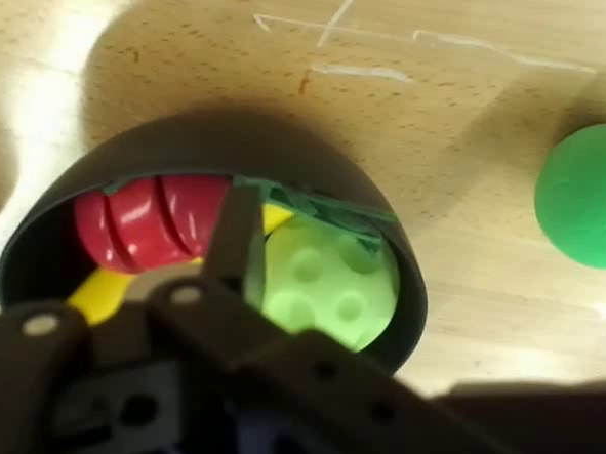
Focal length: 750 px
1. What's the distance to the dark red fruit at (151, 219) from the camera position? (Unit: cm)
Close to 26.8 cm.
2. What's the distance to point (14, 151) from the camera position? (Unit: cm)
Close to 33.8 cm.
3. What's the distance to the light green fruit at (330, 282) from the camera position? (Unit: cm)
Close to 30.6 cm.
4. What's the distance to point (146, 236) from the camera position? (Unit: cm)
Close to 27.1 cm.
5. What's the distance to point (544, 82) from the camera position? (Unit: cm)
Close to 29.6 cm.
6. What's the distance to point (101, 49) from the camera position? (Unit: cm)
Close to 29.9 cm.
